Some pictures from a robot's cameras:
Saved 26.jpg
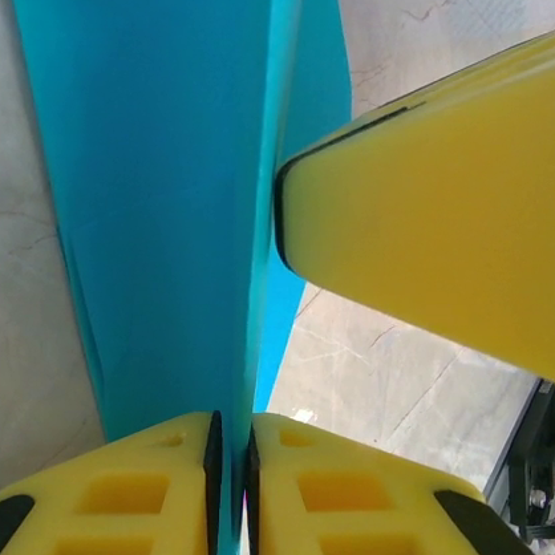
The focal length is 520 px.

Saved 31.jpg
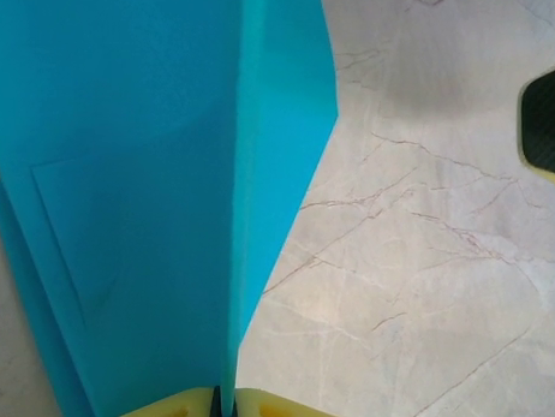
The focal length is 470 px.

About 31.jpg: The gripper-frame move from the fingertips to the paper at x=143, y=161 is 1.7 centimetres left, 4.2 centimetres up and 2.8 centimetres forward.
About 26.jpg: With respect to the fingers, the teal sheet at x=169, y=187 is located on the left.
